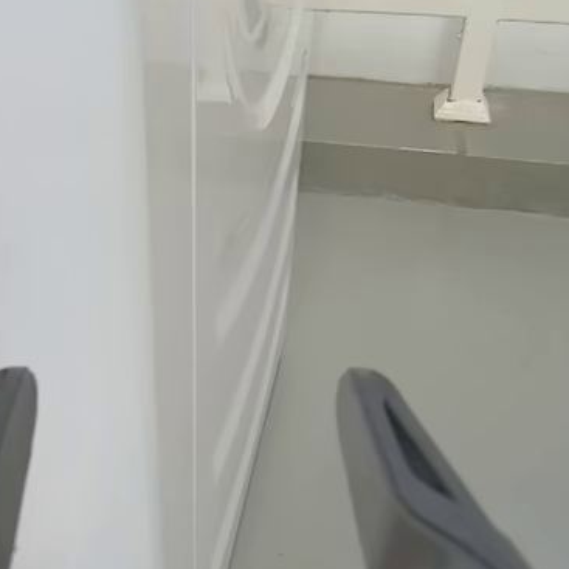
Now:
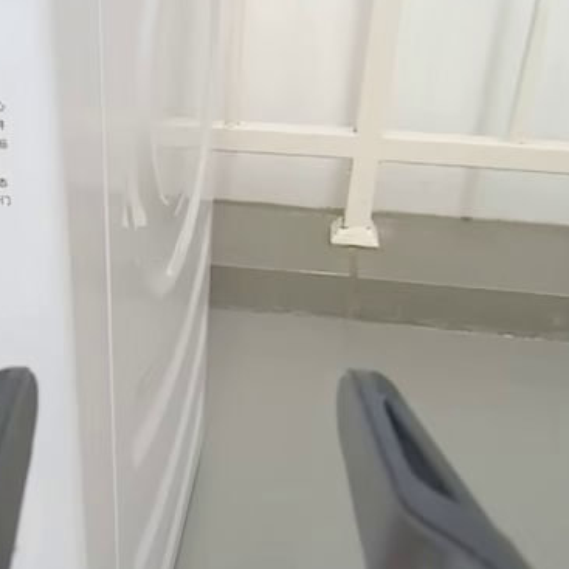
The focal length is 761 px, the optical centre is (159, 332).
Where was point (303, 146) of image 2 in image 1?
[409, 2]
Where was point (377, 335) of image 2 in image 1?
[483, 222]
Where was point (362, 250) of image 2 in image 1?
[470, 126]
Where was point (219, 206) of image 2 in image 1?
[310, 80]
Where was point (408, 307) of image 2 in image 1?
[520, 191]
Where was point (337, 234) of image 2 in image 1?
[442, 109]
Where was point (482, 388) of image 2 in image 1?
out of view
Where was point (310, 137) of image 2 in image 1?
out of view
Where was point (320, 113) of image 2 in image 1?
out of view
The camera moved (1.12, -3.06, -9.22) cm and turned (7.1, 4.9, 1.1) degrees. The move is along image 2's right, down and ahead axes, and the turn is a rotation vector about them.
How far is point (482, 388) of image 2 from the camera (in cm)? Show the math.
Match in image 1: out of view, so can't triangulate
Estimated depth ≈ 101.8 cm
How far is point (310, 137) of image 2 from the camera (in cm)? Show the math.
Match in image 1: out of view, so can't triangulate
Estimated depth ≈ 119.7 cm
